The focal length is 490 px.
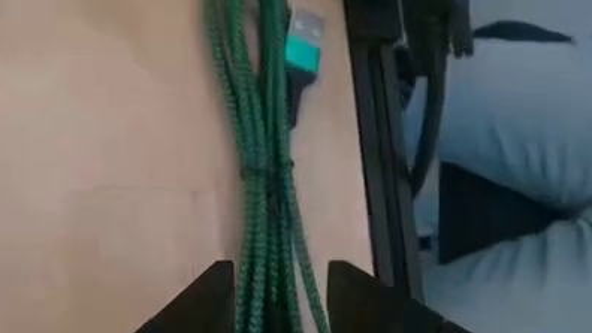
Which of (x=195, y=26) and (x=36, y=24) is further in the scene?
(x=195, y=26)

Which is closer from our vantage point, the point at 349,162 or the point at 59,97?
the point at 59,97

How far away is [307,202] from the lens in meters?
0.167

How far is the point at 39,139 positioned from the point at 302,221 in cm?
8.7

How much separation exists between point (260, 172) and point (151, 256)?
0.138 ft

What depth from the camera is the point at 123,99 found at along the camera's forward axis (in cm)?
14.8

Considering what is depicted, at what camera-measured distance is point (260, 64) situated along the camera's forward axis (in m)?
0.164

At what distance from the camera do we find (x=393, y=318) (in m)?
0.075

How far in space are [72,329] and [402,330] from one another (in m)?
0.098

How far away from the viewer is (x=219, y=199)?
6.11 inches

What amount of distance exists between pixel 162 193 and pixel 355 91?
0.083m

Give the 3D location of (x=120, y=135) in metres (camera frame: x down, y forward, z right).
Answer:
(-0.010, 0.145, -0.054)

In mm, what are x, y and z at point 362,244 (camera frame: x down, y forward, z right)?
(28, 174, 23)

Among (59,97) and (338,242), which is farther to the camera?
(338,242)

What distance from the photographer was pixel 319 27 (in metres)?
0.176

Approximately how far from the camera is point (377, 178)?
0.182 m

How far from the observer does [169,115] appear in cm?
15.4
